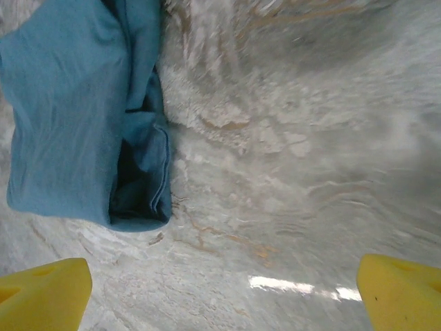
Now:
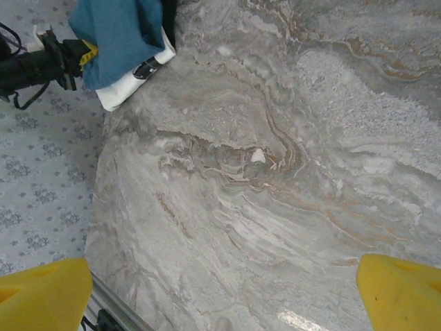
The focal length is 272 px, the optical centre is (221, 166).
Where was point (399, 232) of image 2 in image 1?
[179, 193]
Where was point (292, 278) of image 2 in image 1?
[130, 269]
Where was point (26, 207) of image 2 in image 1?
out of view
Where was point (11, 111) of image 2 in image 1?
out of view
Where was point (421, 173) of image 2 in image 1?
[176, 126]
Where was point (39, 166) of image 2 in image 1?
out of view
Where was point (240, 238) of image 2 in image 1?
[89, 243]
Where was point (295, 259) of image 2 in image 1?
[126, 249]
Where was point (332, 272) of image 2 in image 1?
[151, 252]
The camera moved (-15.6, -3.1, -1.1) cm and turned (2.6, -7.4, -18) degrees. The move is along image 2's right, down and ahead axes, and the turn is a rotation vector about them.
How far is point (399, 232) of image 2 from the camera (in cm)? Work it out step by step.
Same point in image 1: (179, 193)
Lens distortion: small
With the camera's turn undone = (179, 193) rotated by (-2.6, 7.4, 18) degrees = (206, 196)
Parallax in x = 206 - 399 = -193 px
Pixels from centre = 206 - 221 = -15 px
Depth = (focal length × move right - pixels from centre × move ahead) / parallax = (272 × (-15.6) - (-15) × (-1.1)) / (-193) = (-4243.2 - 16.5) / (-193) = -4259.7 / (-193) = 22.1 cm
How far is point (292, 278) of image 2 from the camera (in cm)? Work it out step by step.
Same point in image 1: (130, 269)
Lens distortion: small
With the camera's turn undone = (130, 269) rotated by (-2.6, 7.4, 18) degrees = (138, 251)
Parallax in x = 138 - 292 = -154 px
Pixels from centre = 138 - 221 = -83 px
Depth = (focal length × move right - pixels from centre × move ahead) / parallax = (272 × (-15.6) - (-83) × (-1.1)) / (-154) = (-4243.2 - 91.3) / (-154) = -4334.5 / (-154) = 28.1 cm
